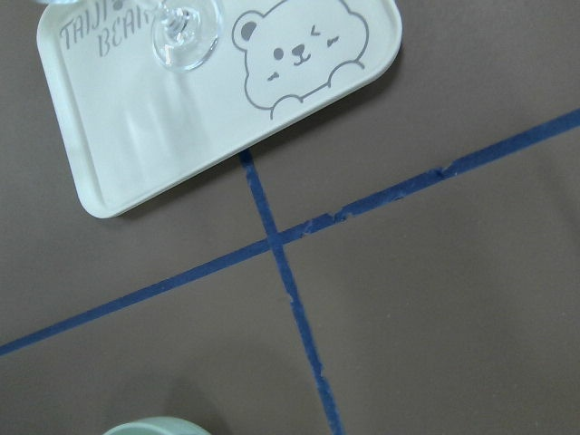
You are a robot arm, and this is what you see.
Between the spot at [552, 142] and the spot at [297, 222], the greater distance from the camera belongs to the spot at [297, 222].
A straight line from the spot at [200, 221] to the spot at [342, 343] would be 15.0 centimetres long.
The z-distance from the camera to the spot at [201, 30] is 34.8 centimetres.
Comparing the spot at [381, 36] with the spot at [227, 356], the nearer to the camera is the spot at [381, 36].
